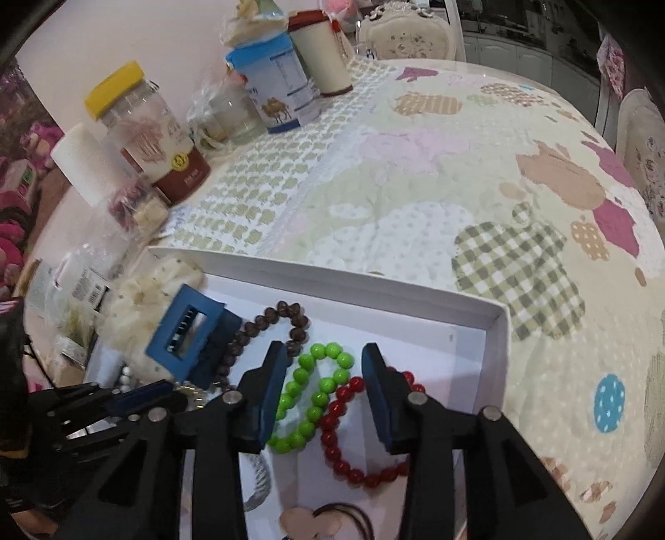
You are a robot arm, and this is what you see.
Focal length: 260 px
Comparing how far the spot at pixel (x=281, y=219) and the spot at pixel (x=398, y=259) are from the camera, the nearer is the spot at pixel (x=398, y=259).
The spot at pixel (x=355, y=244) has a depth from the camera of 193 millimetres.
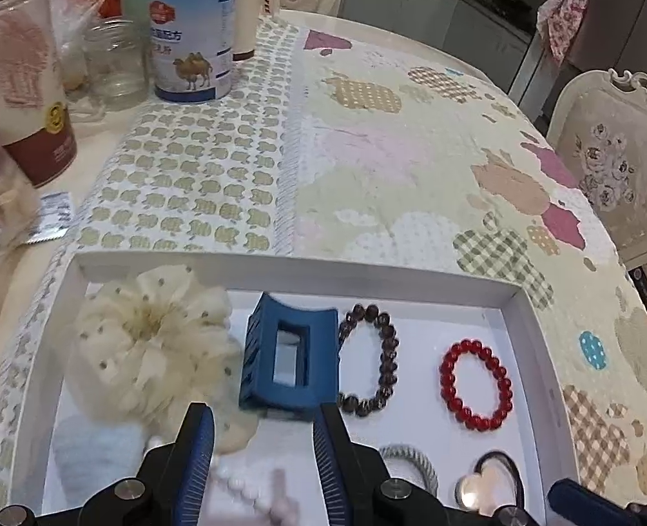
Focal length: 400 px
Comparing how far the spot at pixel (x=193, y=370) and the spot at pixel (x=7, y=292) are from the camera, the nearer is the spot at pixel (x=193, y=370).
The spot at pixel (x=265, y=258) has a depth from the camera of 253 millimetres.
